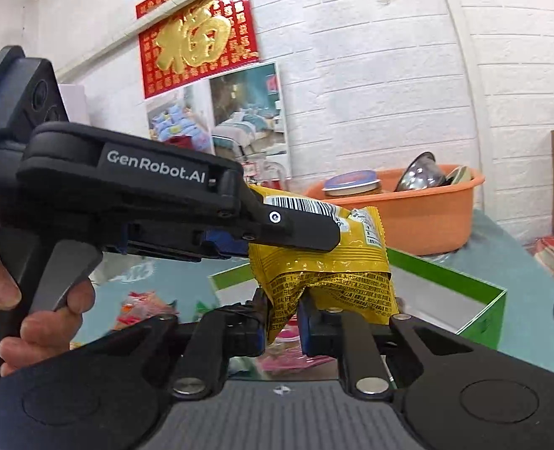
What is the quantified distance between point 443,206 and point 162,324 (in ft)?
1.43

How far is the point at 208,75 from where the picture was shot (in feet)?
2.34

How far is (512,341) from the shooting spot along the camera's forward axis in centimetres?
22.7

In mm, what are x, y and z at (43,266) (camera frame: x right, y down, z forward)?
(-102, 19, 107)

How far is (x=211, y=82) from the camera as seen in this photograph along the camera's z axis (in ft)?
2.34

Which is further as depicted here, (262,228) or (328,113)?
(328,113)

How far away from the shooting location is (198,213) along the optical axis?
106 mm

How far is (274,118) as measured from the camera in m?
0.69

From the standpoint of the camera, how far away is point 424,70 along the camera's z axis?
57.5 centimetres

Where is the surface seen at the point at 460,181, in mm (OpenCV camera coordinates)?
(280, -66, 414)

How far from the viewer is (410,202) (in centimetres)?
42.1

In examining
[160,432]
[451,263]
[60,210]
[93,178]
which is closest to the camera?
[160,432]

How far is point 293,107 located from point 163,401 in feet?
2.35

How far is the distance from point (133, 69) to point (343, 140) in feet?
2.13

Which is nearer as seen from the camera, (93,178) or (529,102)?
(93,178)

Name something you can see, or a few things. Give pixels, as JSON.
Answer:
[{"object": "green box", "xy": [479, 303]}]

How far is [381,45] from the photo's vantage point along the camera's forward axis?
588 mm

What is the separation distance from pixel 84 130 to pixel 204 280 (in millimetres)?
515
